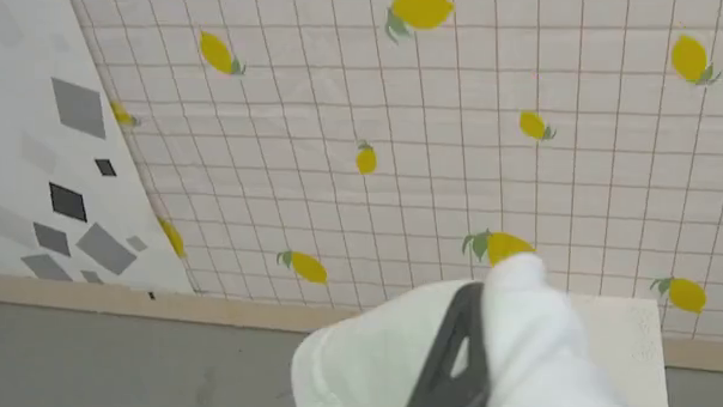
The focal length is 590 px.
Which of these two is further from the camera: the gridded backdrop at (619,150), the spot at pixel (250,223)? the spot at pixel (250,223)
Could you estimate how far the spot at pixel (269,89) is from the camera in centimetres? Somewhere near 83.6cm.
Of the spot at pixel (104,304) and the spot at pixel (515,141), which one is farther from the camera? The spot at pixel (104,304) lies farther out.
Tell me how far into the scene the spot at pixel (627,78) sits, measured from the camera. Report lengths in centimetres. 66.6cm from the camera.
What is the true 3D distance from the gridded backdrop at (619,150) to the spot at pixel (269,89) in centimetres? Roughly 46.6cm.
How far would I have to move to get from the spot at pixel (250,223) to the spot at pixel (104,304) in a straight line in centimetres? They're about 42.9cm apart.
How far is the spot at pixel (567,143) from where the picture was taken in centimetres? Roughly 73.1cm from the viewpoint.
